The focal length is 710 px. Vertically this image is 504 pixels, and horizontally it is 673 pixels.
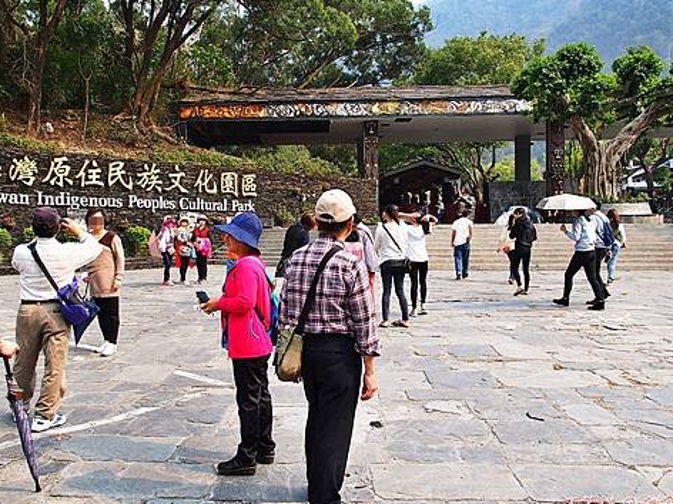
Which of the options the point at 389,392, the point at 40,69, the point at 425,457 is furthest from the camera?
the point at 40,69

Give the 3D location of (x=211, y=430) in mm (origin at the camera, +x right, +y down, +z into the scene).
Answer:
(-781, 1120, 4385)

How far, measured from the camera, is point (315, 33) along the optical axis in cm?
2722

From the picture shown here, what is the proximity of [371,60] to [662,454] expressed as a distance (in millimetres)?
32391

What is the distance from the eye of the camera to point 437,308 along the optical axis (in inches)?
394

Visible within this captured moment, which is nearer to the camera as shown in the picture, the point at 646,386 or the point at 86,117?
the point at 646,386

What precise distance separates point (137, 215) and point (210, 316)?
1010 cm

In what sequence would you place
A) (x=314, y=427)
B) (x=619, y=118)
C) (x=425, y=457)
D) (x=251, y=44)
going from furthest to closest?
(x=251, y=44) → (x=619, y=118) → (x=425, y=457) → (x=314, y=427)

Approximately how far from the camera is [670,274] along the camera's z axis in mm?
16020

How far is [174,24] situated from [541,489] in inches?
855

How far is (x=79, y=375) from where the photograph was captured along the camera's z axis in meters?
5.89

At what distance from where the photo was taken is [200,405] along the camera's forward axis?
4983 millimetres

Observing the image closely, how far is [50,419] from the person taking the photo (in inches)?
171

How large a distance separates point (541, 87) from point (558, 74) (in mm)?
601

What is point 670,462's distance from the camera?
3815 millimetres

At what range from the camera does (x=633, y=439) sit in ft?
13.7

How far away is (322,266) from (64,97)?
21.3m

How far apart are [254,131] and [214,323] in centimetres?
2038

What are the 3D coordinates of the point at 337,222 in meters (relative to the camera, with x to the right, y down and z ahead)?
(0.00, -0.13, 3.13)

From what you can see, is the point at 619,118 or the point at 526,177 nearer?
the point at 619,118

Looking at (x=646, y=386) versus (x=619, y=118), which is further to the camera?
(x=619, y=118)

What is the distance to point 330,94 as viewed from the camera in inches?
977

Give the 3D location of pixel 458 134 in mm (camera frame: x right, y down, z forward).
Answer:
(5068, -4905, 29666)
